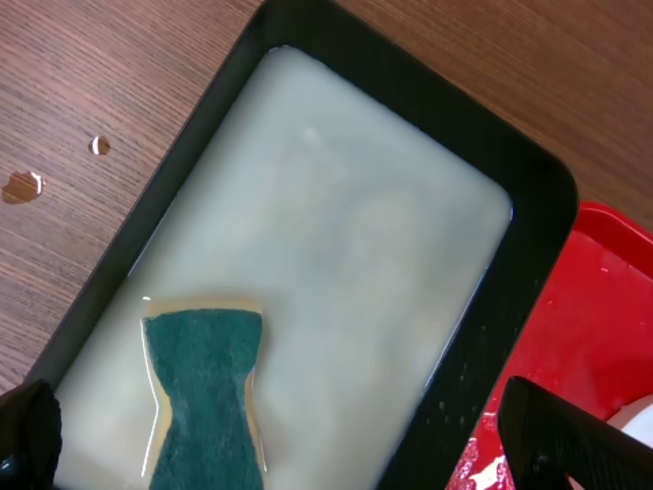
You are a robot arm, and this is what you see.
> How much does the wrist need to advance for the fingertips to be even with the red tray @ [615, 342]?
Options: 2 centimetres | 4 centimetres | 14 centimetres | 8 centimetres
14 centimetres
> Which way should the end effector shift to line up with the red tray @ [615, 342], left or right?
Options: left | right
right
